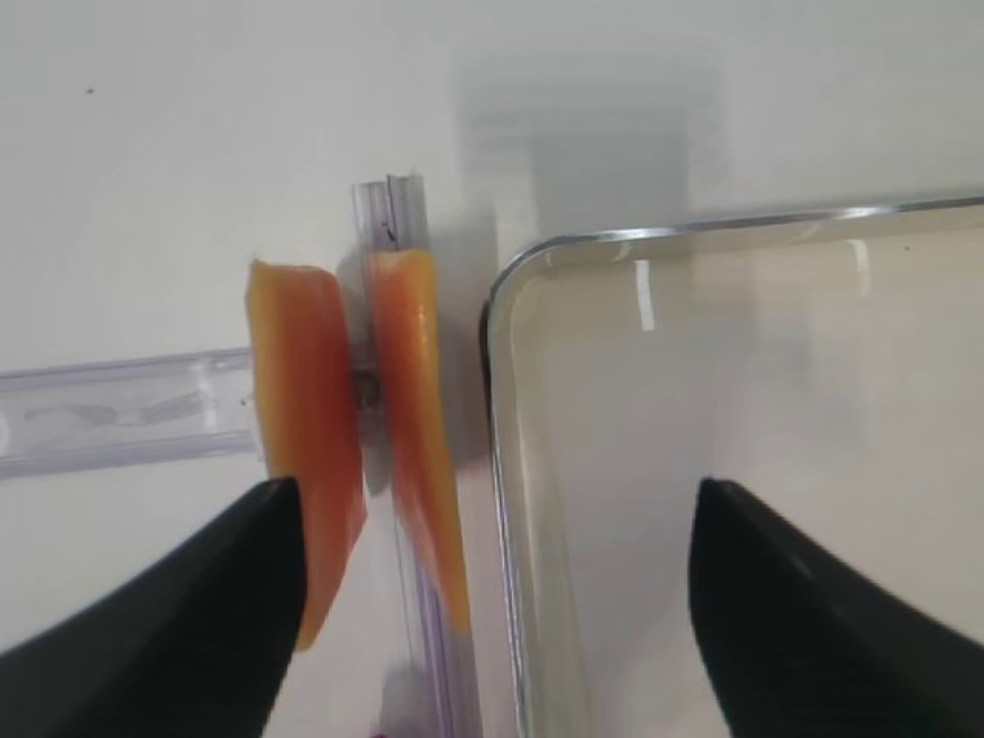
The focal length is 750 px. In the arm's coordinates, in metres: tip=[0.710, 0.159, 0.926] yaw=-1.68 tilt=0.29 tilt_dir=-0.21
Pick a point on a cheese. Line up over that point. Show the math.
Cheese: at (309, 432)
Where the gripper would land: (481, 382)
Gap right in the image ≈ -0.041 m
Gap up in the image ≈ 0.001 m
Image right, in the arm's axes = (cos(yaw), sin(yaw)) = (cos(-1.68), sin(-1.68)) = (-0.109, -0.994)
Image up, in the arm's axes = (-sin(yaw), cos(yaw)) = (0.994, -0.109)
Move = gap right * image right + gap up * image up = -0.041 * (-0.109, -0.994) + 0.001 * (0.994, -0.109) = (0.005, 0.041) m
Target = tip + move = (0.710, 0.159) + (0.005, 0.041) = (0.715, 0.200) m
Distance to move = sqrt(0.005^2 + 0.041^2) = 0.041 m
Already lined up (within 0.02 m)? 0.041 >= 0.02, so no
